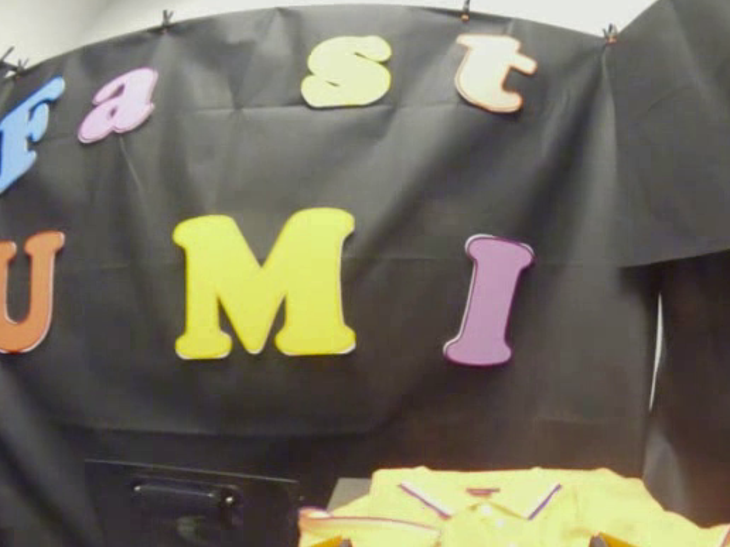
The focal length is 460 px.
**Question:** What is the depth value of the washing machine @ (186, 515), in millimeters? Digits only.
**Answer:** 527

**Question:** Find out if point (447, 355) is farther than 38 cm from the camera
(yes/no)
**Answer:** yes

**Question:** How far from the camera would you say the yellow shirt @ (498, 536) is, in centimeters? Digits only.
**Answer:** 33.2

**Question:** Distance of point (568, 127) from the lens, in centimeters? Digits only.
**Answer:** 90.4

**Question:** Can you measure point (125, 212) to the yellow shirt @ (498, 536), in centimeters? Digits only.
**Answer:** 100.1

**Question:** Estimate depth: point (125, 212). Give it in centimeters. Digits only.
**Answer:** 92.5

